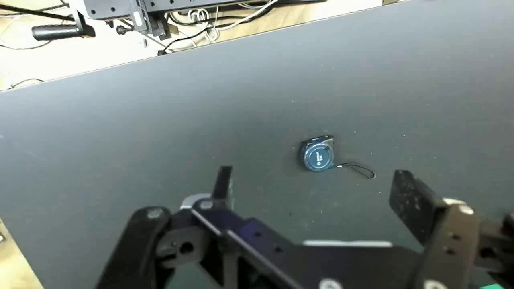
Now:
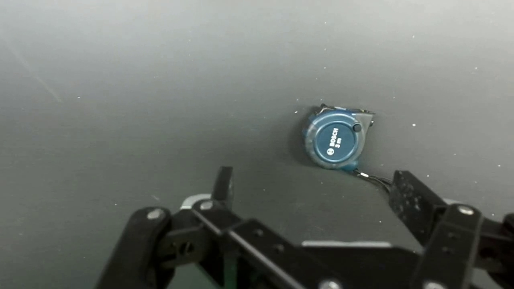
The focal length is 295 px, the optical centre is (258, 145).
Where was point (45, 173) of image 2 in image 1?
hidden
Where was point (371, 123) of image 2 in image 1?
[333, 141]
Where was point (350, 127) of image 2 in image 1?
[324, 148]
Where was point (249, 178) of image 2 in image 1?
[281, 188]
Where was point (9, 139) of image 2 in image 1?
hidden
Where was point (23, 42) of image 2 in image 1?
[136, 166]
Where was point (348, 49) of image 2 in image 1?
[309, 108]
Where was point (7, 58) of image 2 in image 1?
[129, 177]
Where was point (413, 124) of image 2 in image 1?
[355, 131]
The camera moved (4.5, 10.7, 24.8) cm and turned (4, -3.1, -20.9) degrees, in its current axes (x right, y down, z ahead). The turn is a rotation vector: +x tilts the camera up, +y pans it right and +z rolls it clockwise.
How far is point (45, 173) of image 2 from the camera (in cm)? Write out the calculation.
Same point in image 1: hidden, so can't triangulate
Depth by eye ~ 35.3 cm
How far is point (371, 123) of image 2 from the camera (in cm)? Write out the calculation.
Same point in image 1: (333, 141)
Lens distortion: small
Corrected for the turn = (333, 141) rotated by (-4, 3.1, 20.9) degrees = (343, 192)
Parallax in y = 192 - 123 = 69 px
Pixels from centre = 192 - 145 = 47 px
Depth = (focal length * move down - pixels from centre * move ahead) / parallax = (295 * 10.7 - 47 * 24.8) / 69 = (3156.5 - 1165.6) / 69 = 1990.9 / 69 = 28.9 cm
